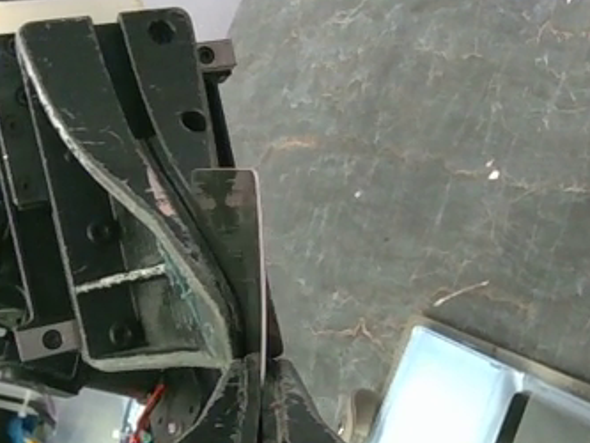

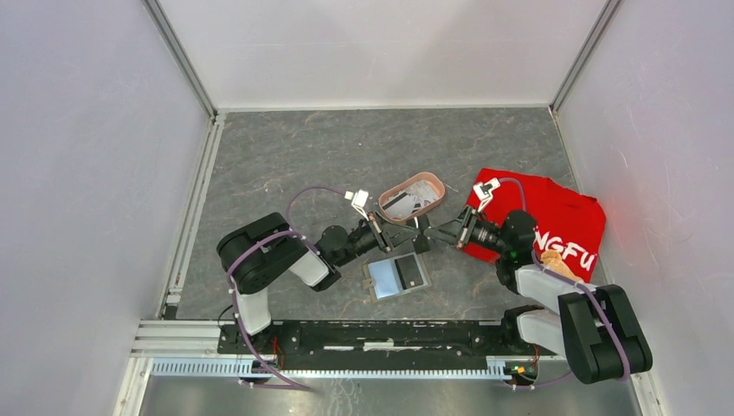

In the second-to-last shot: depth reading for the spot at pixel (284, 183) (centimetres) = 53
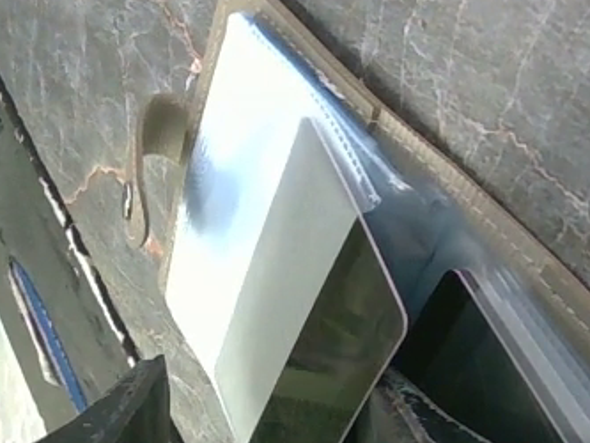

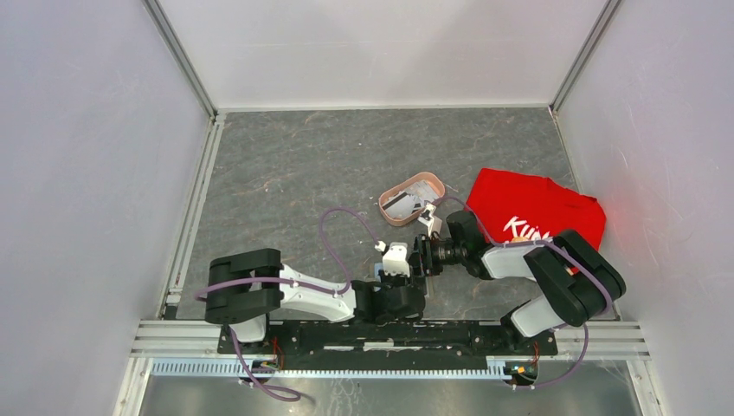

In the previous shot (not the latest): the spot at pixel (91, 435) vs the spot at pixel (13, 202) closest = spot at pixel (91, 435)
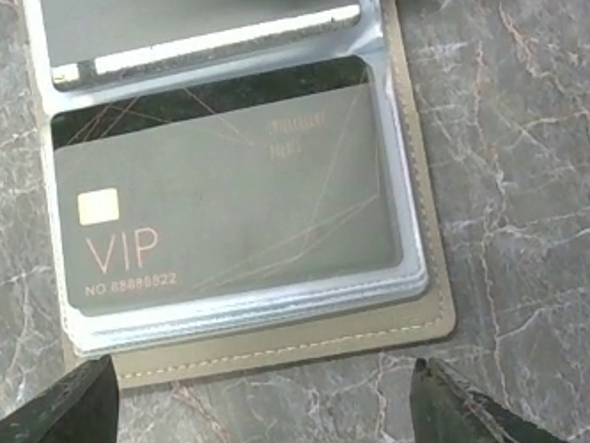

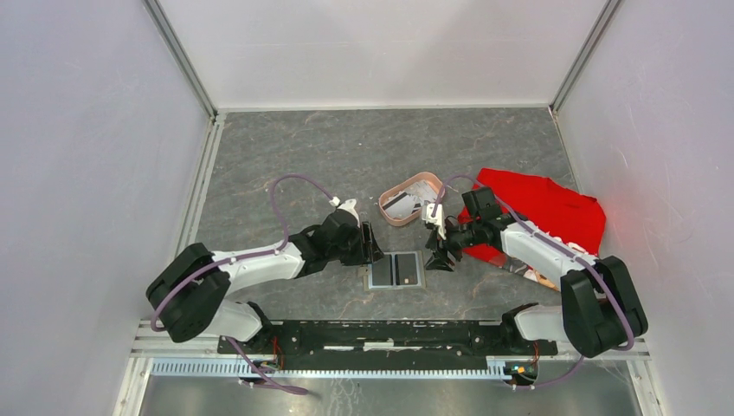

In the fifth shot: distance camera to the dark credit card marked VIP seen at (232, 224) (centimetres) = 20
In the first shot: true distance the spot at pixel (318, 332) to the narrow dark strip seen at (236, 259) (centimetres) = 26
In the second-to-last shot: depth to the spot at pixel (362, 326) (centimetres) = 20
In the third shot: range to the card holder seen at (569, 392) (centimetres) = 11
